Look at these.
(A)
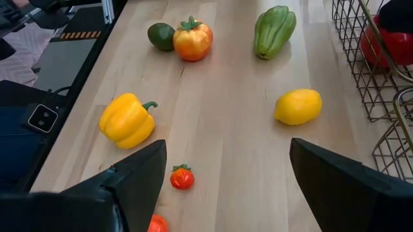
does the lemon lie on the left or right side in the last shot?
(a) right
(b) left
a
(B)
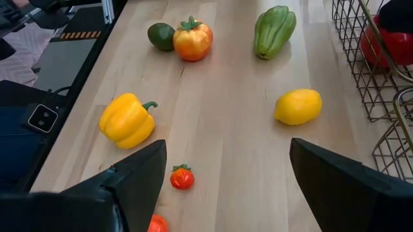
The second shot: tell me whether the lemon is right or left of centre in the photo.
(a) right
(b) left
a
